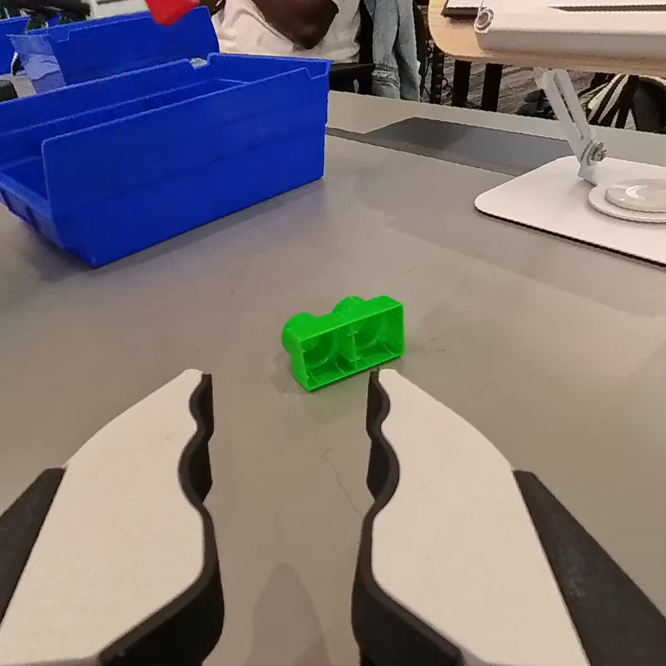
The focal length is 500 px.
**Question:** Is the spot at (382,526) less than 2 inches from the camera?
a: Yes
b: No
**Answer:** b

**Question:** How far is the spot at (429,506) from where the picture was taken?
a: 1.9 inches
b: 3.2 inches
**Answer:** b

**Question:** Find how much deeper the spot at (247,248) is than the spot at (100,318) in this image.
a: 3.2 inches
b: 5.7 inches
c: 1.9 inches
**Answer:** a

**Question:** The spot at (556,395) — depth?
a: 15.7 inches
b: 6.9 inches
c: 23.7 inches
d: 10.4 inches
**Answer:** d

**Question:** Which is the more distant of the spot at (106,461) and the spot at (221,100)?
a: the spot at (106,461)
b: the spot at (221,100)
**Answer:** b

